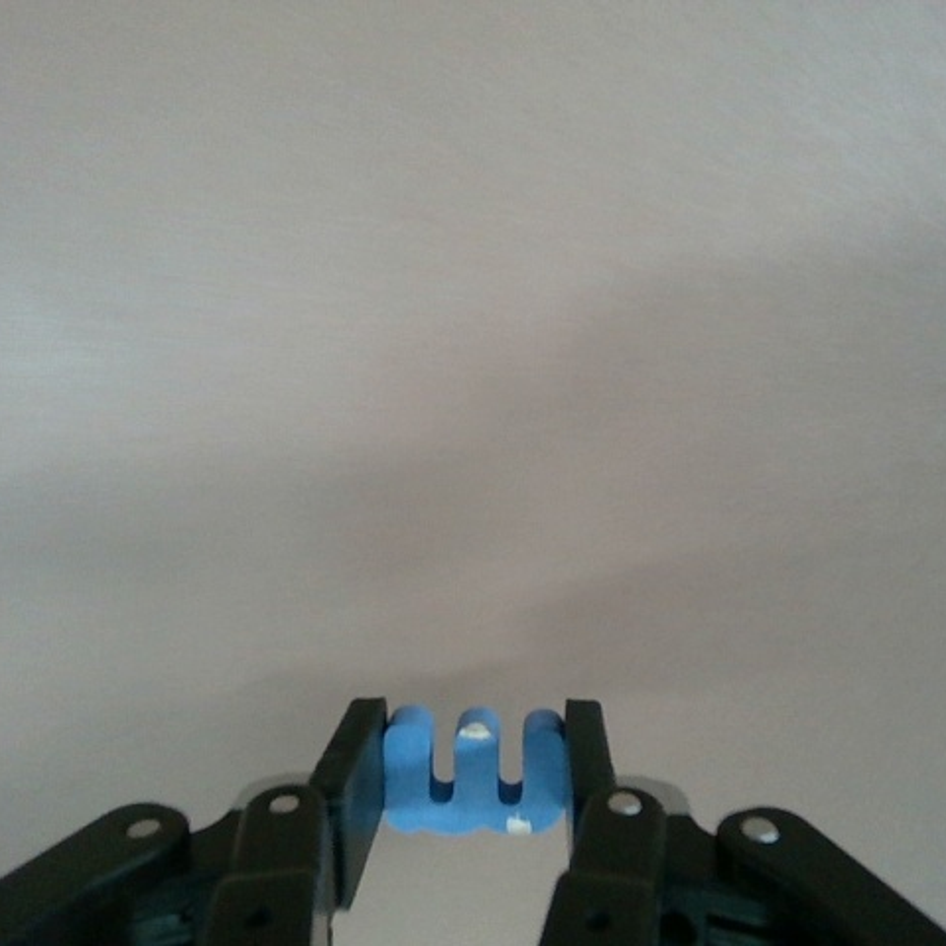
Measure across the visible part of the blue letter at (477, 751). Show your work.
Physical size ≈ 2.4 cm
Opposite edges: (477, 708), (477, 830)
Size in the image = 830 - 708 = 122 px
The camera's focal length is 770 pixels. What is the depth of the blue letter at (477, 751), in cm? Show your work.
Depth = focal length · physical size / size in the image = 770 · 2.4 / 122 = 15.1 cm
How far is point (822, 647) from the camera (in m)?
0.199
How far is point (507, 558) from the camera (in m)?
0.197
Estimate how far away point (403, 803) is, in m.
0.150
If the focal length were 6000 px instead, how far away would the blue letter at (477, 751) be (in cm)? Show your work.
Depth = focal length · physical size / size in the image = 6000 · 2.4 / 122 = 118.0 cm
